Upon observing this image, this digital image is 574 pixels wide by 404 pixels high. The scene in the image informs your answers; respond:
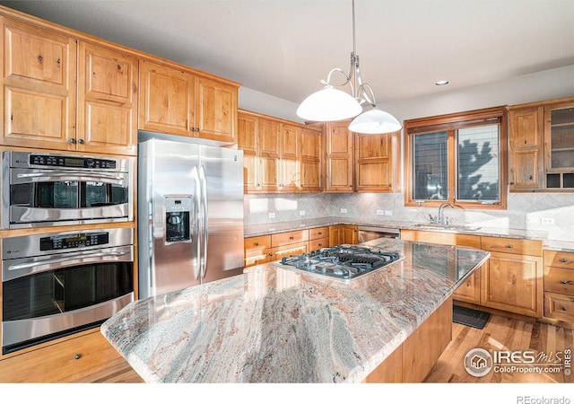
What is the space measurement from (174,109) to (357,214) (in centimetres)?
334

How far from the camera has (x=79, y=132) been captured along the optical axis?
2.24 meters

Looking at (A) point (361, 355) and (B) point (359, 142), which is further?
(B) point (359, 142)

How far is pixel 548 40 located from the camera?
9.22ft

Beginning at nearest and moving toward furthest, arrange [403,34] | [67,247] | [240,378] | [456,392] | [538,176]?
1. [240,378]
2. [456,392]
3. [67,247]
4. [403,34]
5. [538,176]

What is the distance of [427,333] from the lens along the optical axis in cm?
193

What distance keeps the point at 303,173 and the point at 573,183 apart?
297 centimetres

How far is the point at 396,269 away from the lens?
177 centimetres

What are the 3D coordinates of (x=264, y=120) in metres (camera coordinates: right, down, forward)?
(-0.29, -1.02, 3.95)

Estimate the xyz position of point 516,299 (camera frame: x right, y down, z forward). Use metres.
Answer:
(2.38, 1.01, 3.26)

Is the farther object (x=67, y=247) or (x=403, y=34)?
(x=403, y=34)

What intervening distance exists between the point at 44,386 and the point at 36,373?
1314mm

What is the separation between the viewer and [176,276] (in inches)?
103

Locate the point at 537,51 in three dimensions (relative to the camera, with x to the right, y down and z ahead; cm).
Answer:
(243, -145, 303)

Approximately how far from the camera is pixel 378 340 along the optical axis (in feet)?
3.12

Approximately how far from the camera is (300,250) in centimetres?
402

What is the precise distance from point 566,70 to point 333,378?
4397mm

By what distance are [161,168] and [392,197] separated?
3419mm

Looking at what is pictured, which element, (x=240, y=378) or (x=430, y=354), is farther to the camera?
(x=430, y=354)

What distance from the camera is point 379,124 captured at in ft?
6.94

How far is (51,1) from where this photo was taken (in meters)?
2.19

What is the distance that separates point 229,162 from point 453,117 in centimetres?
310

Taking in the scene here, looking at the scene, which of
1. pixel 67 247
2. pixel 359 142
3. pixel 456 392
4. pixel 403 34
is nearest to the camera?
pixel 456 392
